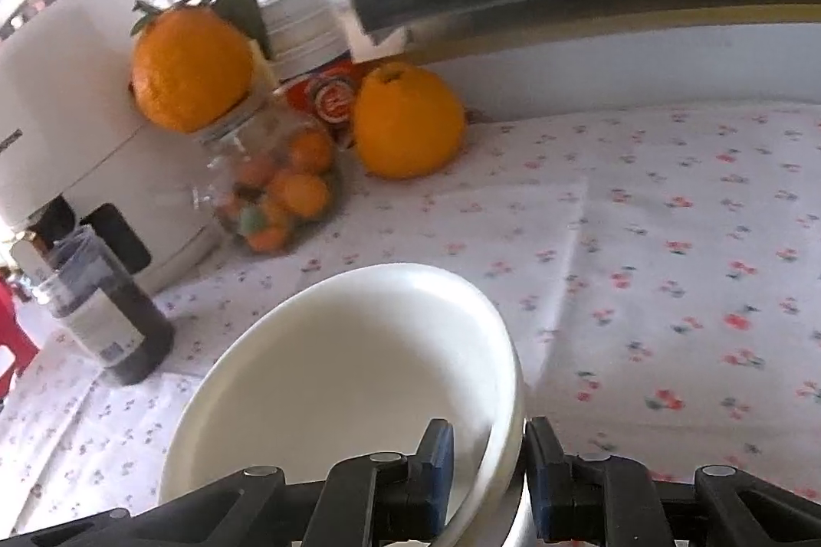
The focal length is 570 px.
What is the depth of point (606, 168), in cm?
40.9
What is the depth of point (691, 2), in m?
0.41
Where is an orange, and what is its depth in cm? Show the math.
Pixel: (408, 116)
Endpoints: (353, 121), (464, 121)
Size in the image = 464 − 353 = 111 px
Physical size ≈ 9.1 cm
Depth = focal length × physical size / size in the image = 570 × 9.1 / 111 = 46.7 cm
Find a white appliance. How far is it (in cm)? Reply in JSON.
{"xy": [46, 123], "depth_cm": 35.0}
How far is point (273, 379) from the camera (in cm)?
16.5
